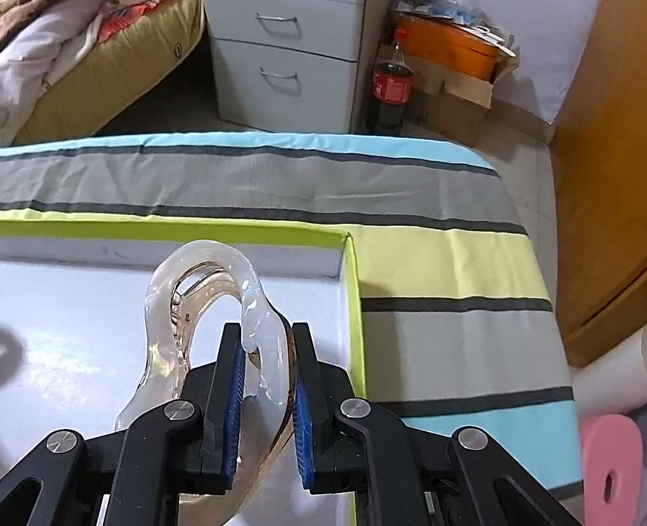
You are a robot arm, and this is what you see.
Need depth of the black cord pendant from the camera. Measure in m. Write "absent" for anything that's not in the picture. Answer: absent
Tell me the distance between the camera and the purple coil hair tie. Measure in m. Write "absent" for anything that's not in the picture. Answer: absent
Along the camera's optical axis, how much farther is the cola bottle near (393, 84) than pixel (205, 393)? Measure in m. Write "absent" for anything that's not in the picture. Answer: Something like 0.769m.
